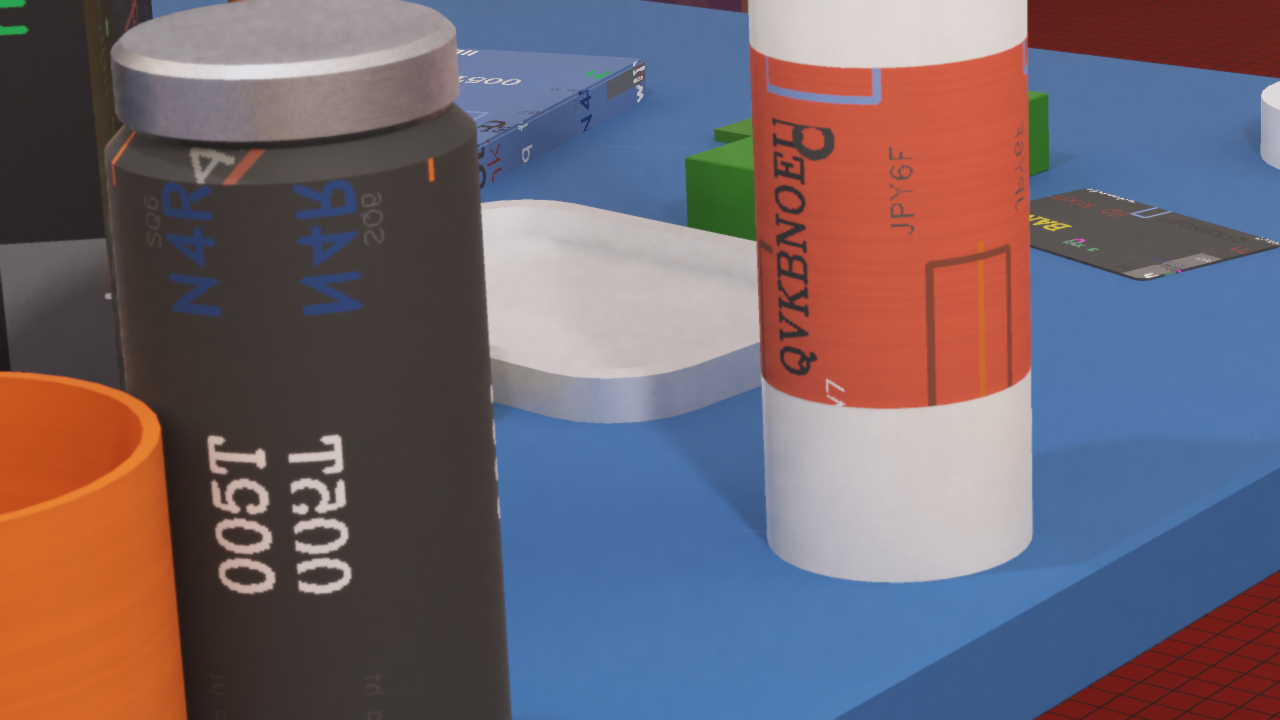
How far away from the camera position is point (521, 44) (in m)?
1.306

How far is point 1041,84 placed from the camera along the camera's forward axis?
3.958ft

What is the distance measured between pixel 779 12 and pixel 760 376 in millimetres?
180

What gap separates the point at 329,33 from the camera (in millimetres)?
623

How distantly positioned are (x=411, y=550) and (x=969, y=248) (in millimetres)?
170

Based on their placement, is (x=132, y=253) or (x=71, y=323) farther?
(x=71, y=323)

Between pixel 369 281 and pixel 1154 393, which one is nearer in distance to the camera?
pixel 369 281

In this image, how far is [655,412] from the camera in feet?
2.873

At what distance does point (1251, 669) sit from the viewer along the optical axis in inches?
93.27

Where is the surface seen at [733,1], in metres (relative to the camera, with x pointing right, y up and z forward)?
(0.116, 0.446, 4.341)

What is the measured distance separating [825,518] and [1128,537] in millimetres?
72

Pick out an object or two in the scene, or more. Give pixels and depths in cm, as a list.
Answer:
- jar (314, 356): 61.2 cm

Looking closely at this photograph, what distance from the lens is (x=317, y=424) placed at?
61.6 centimetres

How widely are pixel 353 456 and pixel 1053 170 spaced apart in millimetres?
514

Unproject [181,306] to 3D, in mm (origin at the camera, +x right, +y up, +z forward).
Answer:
(-81, 9, 615)

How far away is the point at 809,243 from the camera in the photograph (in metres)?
0.746

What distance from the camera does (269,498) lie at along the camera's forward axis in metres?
0.620

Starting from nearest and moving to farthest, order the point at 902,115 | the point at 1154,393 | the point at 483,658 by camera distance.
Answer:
the point at 483,658
the point at 902,115
the point at 1154,393
